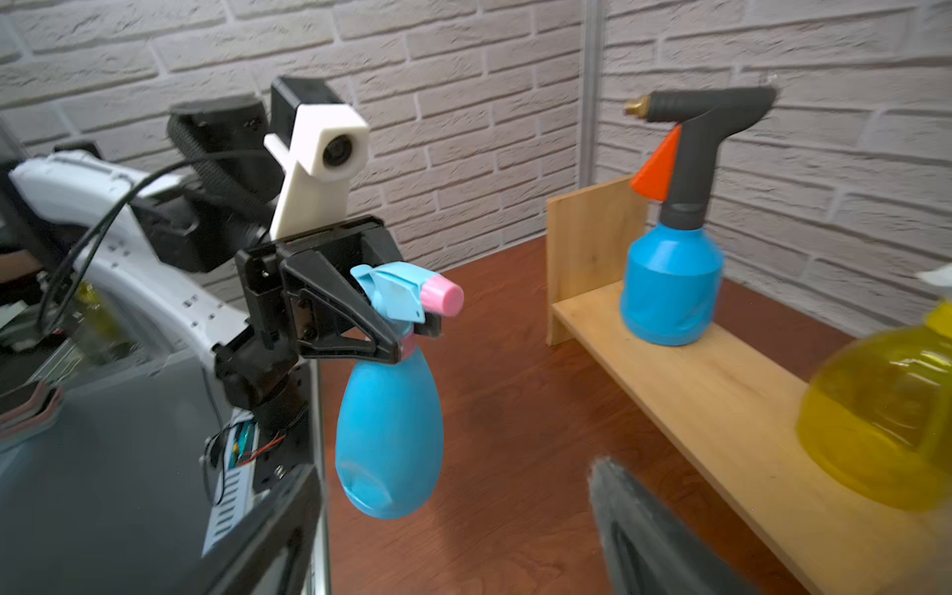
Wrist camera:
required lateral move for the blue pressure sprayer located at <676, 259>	Right
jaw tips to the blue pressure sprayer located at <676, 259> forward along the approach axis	269 mm
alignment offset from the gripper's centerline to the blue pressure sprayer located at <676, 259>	Right: 226 mm and down: 40 mm
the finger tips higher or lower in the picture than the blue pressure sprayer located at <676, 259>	Lower
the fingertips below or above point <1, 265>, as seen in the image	Below
